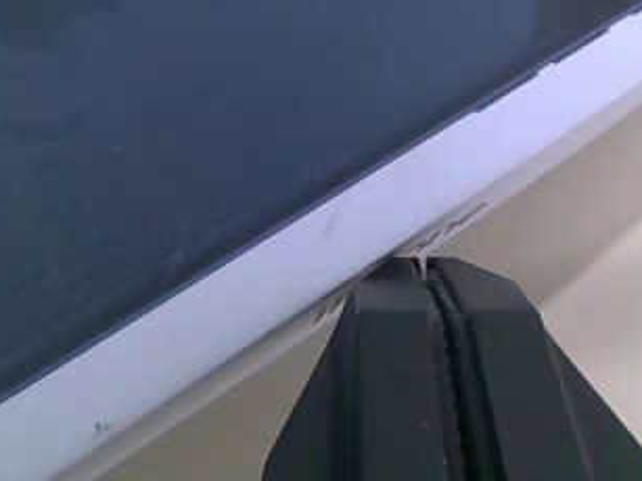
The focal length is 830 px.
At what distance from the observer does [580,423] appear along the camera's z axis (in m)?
0.07

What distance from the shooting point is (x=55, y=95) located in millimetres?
89

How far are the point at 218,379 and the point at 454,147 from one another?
0.04m

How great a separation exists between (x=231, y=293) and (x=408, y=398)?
26 mm

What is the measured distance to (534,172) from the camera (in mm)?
107

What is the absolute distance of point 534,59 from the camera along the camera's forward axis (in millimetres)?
102

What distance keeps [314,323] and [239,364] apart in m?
0.01

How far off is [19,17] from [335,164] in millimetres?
38

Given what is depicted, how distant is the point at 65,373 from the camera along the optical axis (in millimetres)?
82

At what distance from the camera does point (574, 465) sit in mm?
62

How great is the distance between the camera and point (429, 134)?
96 millimetres

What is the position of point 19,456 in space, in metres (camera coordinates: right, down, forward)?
(-0.028, 0.021, 0.079)

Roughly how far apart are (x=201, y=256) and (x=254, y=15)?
2.9 centimetres

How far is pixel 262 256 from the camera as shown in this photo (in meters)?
0.09

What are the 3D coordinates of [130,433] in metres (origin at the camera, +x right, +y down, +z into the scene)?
(-0.019, 0.020, 0.085)

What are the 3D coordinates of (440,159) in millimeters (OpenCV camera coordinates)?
(14, -9, 96)

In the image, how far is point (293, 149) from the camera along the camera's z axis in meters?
0.09
